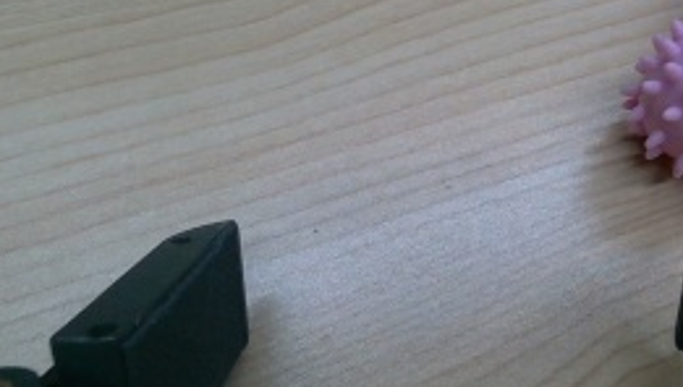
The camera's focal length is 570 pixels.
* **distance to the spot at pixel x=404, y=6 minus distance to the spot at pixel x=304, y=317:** 0.040 metres
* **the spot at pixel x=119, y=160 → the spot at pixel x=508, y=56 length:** 0.093 metres
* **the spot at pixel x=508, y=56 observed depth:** 0.138 metres
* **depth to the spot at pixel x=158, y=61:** 0.141 metres
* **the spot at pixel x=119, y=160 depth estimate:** 0.127 metres
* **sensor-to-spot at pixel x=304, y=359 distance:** 0.104 metres
